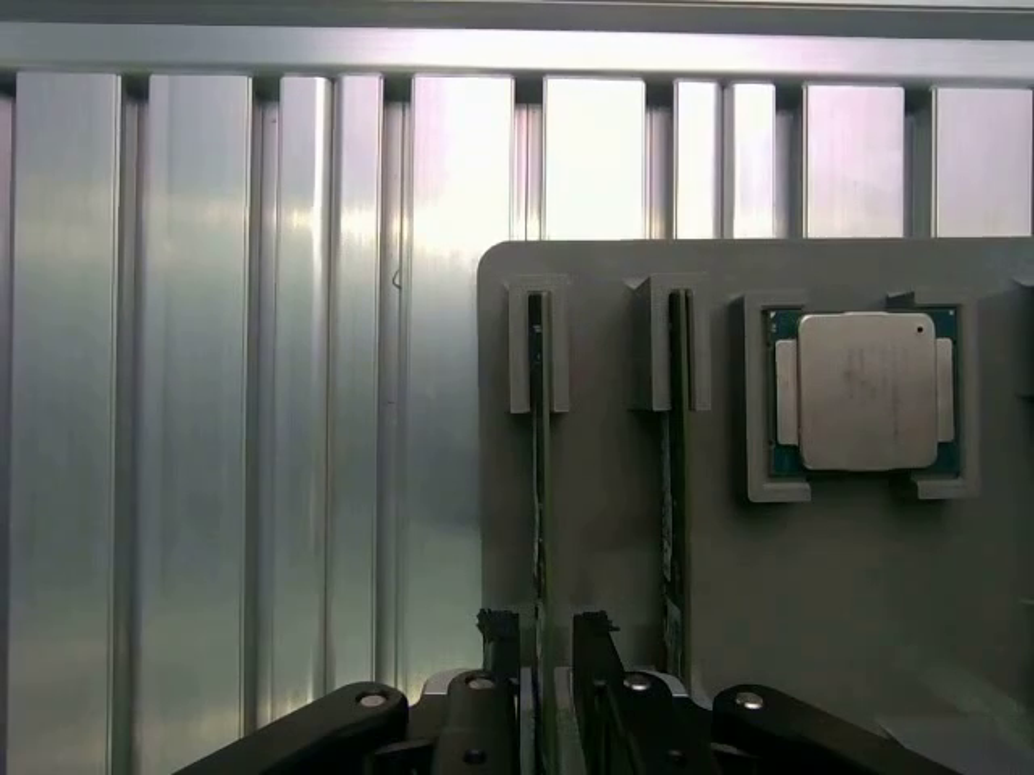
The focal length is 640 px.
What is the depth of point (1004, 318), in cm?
18.6
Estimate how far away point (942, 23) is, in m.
0.195
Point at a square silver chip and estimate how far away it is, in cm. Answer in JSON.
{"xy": [866, 378], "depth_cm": 17.0}
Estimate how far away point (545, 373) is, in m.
0.160
